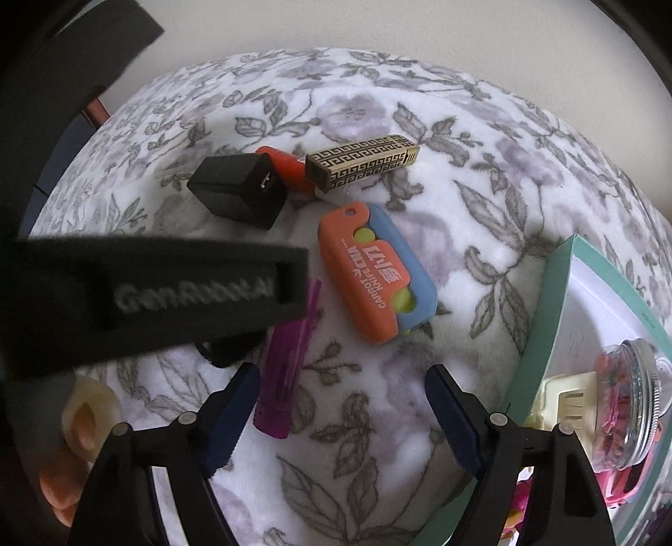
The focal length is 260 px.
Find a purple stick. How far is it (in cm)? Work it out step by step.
Location: (288, 357)
Edge pixels: (266, 352), (303, 360)
Size in pixels = √((303 − 266)² + (360 − 352)²) = 38 px
True size ≈ 1.9 cm
Distance = focal length × true size ÷ size in pixels = 260 × 1.9 ÷ 38 = 13.0 cm
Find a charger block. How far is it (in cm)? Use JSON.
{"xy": [240, 191], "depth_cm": 11.7}
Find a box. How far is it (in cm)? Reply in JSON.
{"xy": [542, 328], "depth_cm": 10.3}
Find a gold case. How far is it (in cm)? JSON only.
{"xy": [363, 162], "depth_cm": 12.8}
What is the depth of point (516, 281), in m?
0.13
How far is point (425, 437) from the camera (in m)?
0.11
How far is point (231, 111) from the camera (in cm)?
20.5
